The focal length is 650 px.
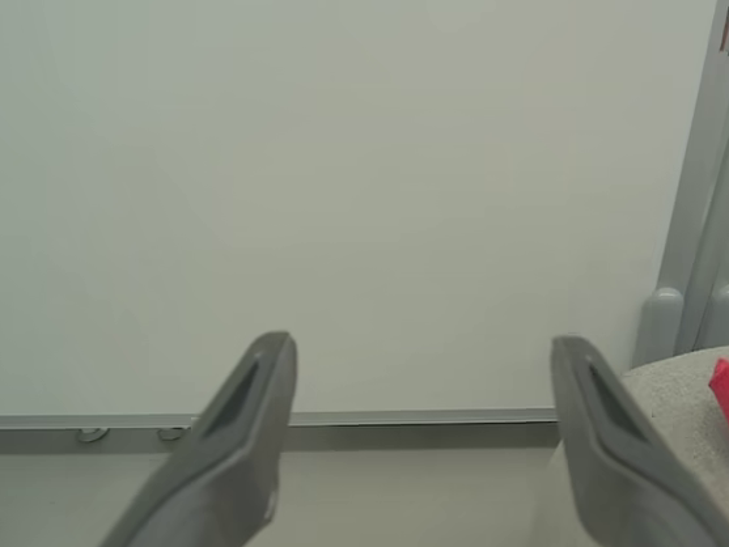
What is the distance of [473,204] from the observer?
605mm

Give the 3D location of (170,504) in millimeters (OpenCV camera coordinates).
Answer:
(-23, 28, 77)

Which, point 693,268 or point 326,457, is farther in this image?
point 326,457

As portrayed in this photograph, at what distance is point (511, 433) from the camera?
2.586 ft

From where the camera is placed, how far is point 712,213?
1.969ft

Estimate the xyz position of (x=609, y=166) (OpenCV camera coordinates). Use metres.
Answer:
(0.226, -0.098, 0.581)

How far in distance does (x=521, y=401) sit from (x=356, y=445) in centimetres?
21.5

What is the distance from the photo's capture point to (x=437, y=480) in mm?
730

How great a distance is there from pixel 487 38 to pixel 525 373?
1.158ft

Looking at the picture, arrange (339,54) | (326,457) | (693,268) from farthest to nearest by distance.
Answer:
(326,457) → (693,268) → (339,54)

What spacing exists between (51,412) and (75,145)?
33.2 centimetres

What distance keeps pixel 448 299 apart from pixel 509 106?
0.656 feet

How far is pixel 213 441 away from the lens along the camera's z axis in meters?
0.086

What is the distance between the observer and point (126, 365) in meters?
0.711

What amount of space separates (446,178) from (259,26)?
20.7 cm

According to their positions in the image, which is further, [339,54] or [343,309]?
[343,309]

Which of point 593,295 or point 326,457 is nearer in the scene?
point 593,295

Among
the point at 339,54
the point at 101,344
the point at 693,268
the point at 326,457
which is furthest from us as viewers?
the point at 326,457

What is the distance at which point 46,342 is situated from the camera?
0.699 meters

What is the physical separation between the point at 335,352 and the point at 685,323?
1.215ft

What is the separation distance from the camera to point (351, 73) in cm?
55.5

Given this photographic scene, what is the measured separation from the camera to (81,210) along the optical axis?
62.4 centimetres

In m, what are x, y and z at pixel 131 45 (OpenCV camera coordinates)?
(-0.194, -0.191, 0.551)
